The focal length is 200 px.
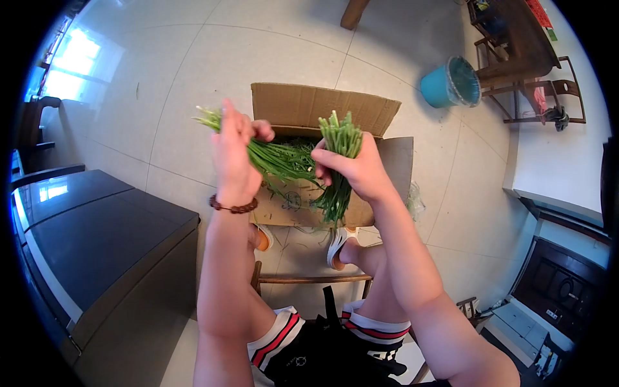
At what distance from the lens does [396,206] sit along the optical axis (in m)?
0.275

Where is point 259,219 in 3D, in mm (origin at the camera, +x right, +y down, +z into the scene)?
(-154, 85, 544)

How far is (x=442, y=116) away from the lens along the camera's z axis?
2.898 feet

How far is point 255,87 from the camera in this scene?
392 mm

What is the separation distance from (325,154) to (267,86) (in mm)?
261

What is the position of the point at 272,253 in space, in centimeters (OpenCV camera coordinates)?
(-19.8, 30.7, 89.4)

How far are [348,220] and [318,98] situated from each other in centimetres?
33.5

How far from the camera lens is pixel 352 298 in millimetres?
1040

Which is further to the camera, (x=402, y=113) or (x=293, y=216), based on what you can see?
(x=402, y=113)

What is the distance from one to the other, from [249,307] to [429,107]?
3.689 ft

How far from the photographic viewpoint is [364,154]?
256 mm

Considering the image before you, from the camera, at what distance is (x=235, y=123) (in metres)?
0.227

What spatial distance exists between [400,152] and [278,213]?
373 mm

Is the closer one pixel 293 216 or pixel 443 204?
pixel 293 216

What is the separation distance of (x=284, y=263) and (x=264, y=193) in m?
0.512

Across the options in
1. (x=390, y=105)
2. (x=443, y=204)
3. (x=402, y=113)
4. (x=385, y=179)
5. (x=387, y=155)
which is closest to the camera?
(x=385, y=179)

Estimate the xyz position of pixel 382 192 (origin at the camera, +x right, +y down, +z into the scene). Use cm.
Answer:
(9.5, 0.5, 26.4)

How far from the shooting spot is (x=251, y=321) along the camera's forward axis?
0.928 ft

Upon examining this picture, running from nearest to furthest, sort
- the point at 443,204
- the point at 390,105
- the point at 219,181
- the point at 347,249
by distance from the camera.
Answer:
the point at 219,181, the point at 390,105, the point at 347,249, the point at 443,204

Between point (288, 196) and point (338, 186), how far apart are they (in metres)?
0.269

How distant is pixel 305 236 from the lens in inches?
35.54

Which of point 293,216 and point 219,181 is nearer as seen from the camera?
point 219,181

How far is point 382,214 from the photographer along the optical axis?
292 mm
